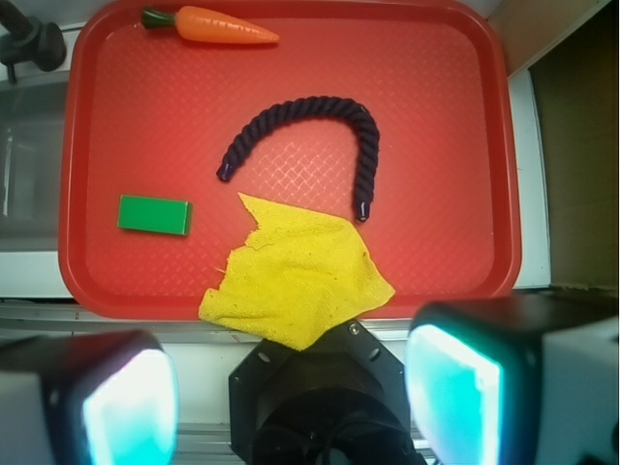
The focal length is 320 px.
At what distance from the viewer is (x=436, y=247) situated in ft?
0.93

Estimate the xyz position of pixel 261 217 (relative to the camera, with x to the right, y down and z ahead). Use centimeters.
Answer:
(-2.9, -1.7, 28.0)

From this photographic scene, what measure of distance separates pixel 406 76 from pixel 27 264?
15.53 inches

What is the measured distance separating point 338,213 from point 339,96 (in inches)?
4.25

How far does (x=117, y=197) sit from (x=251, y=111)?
0.14 m

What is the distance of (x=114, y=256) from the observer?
0.917 feet

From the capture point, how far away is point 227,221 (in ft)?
0.92

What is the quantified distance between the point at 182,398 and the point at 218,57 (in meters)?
0.31

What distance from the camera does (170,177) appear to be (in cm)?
28.4

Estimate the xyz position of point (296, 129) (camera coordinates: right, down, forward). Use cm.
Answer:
(0.2, -9.7, 28.6)

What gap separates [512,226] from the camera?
0.904ft

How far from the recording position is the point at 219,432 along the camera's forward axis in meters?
0.27

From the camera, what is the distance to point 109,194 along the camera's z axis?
282 mm

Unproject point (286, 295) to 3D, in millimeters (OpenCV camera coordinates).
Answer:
(-7, 48, 262)

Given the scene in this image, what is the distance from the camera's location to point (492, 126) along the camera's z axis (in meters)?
0.29

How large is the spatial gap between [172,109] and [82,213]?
0.12 m

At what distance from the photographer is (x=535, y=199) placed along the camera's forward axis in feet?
0.95

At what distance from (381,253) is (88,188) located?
0.27 m
